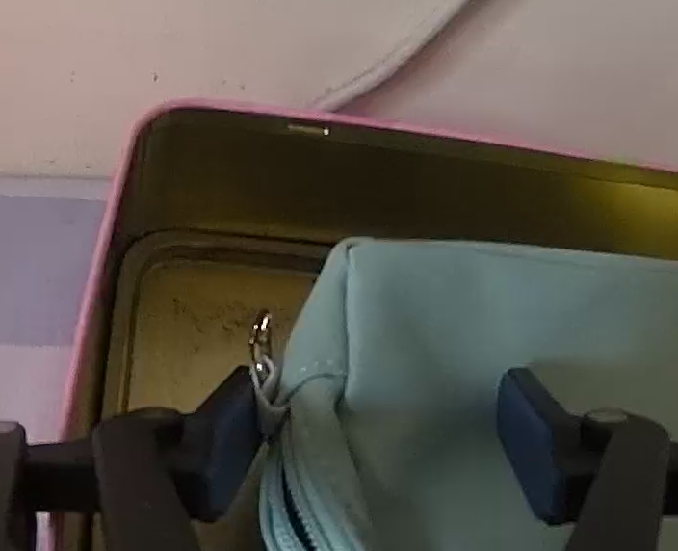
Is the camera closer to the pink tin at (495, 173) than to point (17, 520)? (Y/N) N
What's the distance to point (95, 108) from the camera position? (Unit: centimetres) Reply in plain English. The depth of point (95, 108) is 21.9 centimeters.
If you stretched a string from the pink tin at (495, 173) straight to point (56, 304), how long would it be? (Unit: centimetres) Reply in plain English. The segment joining the pink tin at (495, 173) and point (56, 304) has a length of 14.3 centimeters.
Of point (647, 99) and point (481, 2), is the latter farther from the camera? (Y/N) N
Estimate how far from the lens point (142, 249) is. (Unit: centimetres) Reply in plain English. The camera sees point (142, 249) at a depth of 21.6 centimeters.
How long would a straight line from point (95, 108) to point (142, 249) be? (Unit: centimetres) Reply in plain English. The segment joining point (95, 108) and point (142, 249) has a length of 4.9 centimeters.
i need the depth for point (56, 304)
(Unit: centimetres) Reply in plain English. Looking through the camera, point (56, 304) is about 21.6 centimeters away.
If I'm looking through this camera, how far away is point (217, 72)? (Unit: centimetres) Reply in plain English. The scene depth at point (217, 72) is 21.8 centimeters.
